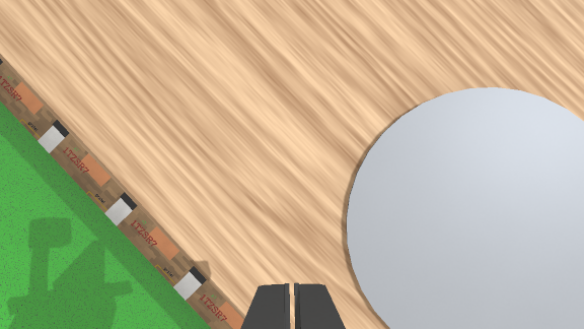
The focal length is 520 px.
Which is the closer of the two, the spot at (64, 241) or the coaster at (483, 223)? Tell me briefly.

The coaster at (483, 223) is the nearer one.

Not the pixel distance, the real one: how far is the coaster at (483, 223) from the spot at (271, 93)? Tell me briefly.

Close to 9.0 centimeters.

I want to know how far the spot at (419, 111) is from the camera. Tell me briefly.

I'd say 19.0 centimeters.

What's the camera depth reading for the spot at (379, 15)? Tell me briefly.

I'd say 19.5 centimeters.

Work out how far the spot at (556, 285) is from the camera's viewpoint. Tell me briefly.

Looks like 18.7 centimeters.

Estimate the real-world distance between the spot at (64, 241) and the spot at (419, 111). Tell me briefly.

Around 71.2 centimeters, point to point.

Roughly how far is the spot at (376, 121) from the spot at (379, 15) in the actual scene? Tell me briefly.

3.9 centimeters or so.

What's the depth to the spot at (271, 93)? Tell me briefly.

The spot at (271, 93) sits about 19.7 centimeters away.

